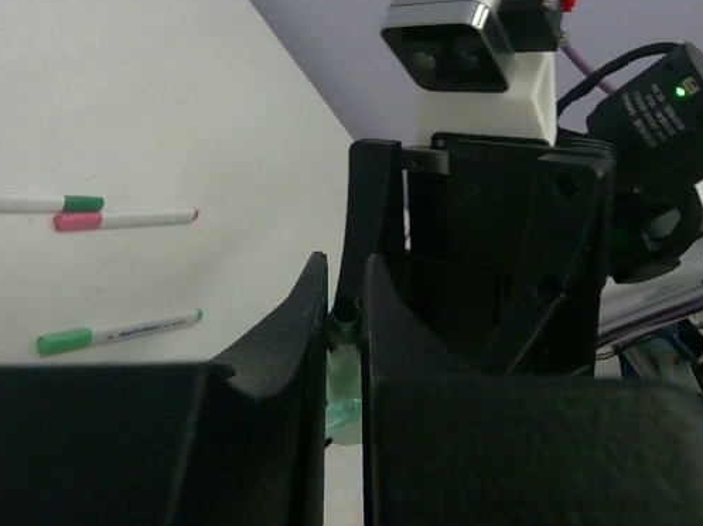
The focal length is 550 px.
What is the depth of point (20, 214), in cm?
37.3
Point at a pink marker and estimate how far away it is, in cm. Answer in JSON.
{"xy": [67, 222], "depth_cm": 39.1}
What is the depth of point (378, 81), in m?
0.79
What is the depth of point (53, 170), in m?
0.41
